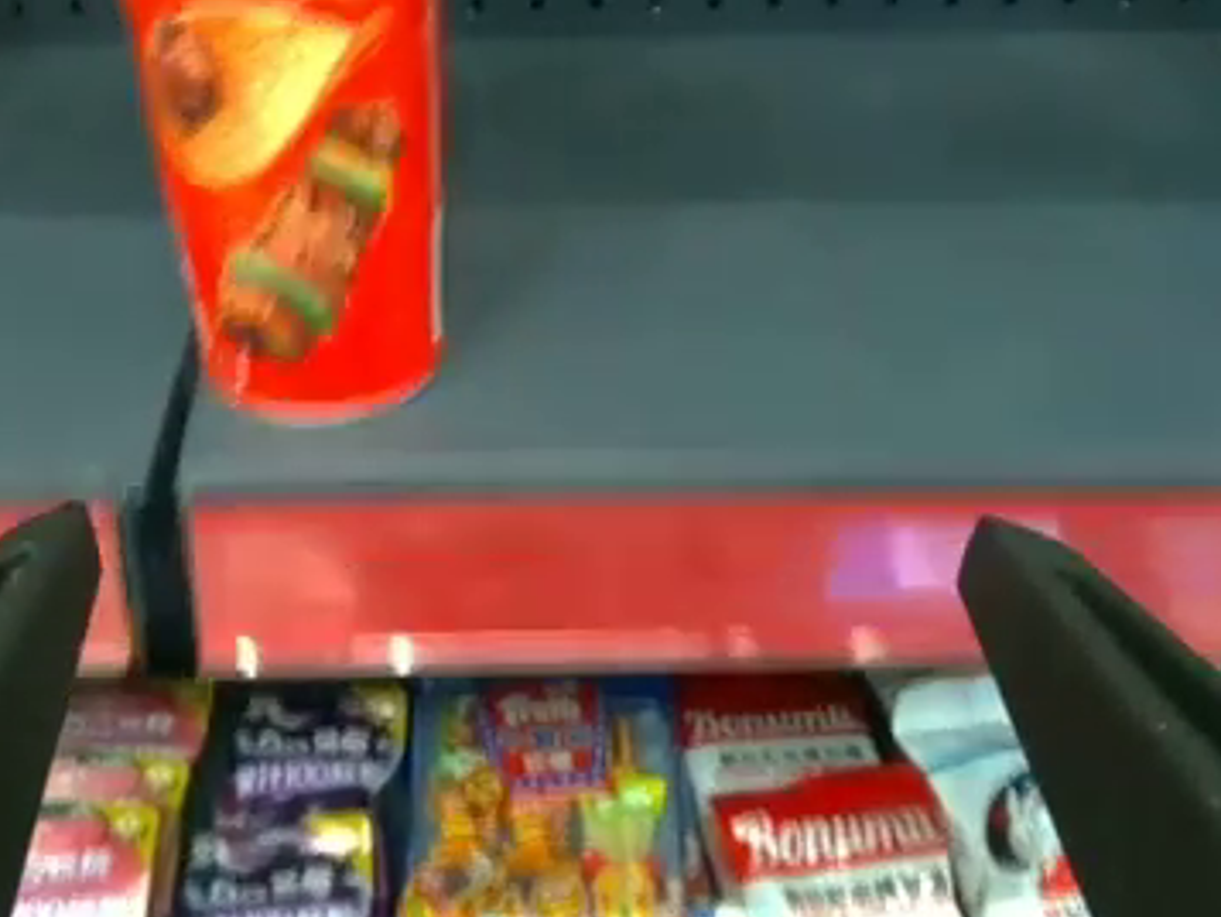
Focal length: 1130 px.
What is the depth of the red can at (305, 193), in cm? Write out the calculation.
Physical size ≈ 6.1 cm
Endpoints: (165, 193), (439, 193)
Apparent size = 439 - 165 = 274 px
Depth = focal length × physical size / apparent size = 1130 × 6.1 / 274 = 25.2 cm
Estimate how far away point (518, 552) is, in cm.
26.3
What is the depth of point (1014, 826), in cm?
62.0
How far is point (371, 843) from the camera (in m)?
0.637
